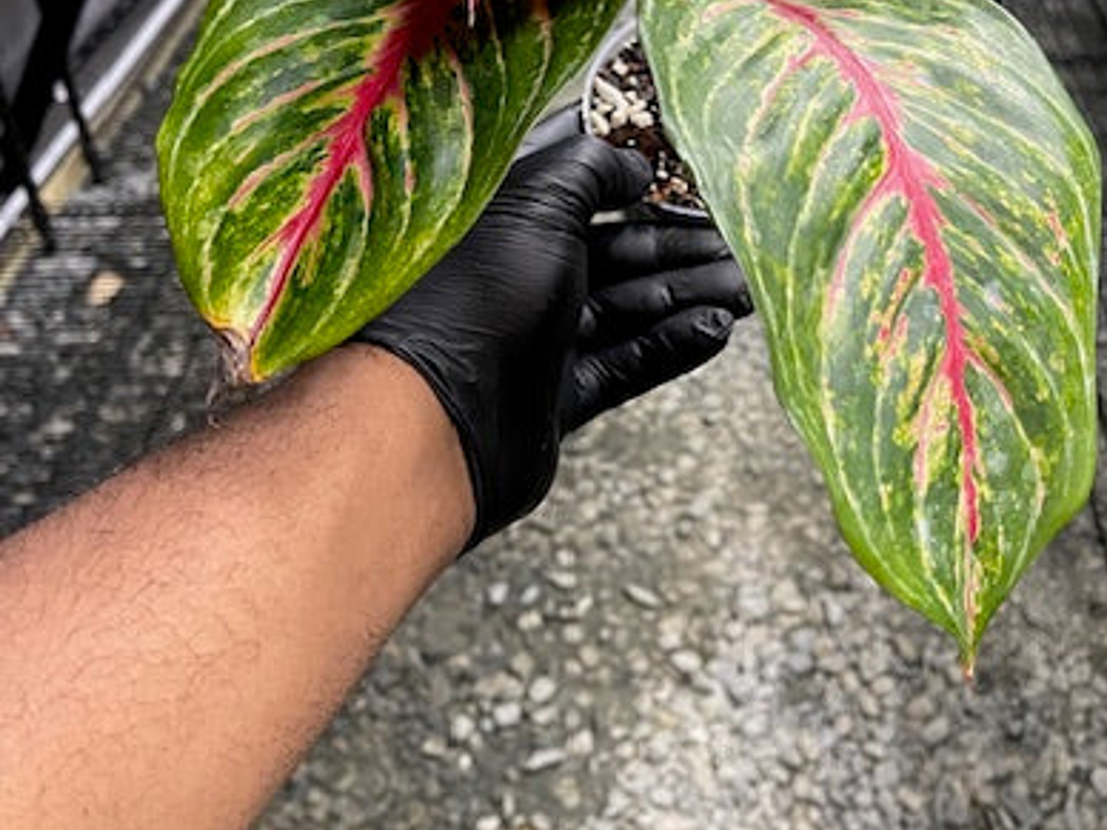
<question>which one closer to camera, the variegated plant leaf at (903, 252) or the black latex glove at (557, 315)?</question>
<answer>variegated plant leaf</answer>
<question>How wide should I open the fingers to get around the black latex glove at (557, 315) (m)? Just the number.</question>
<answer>0.094</answer>
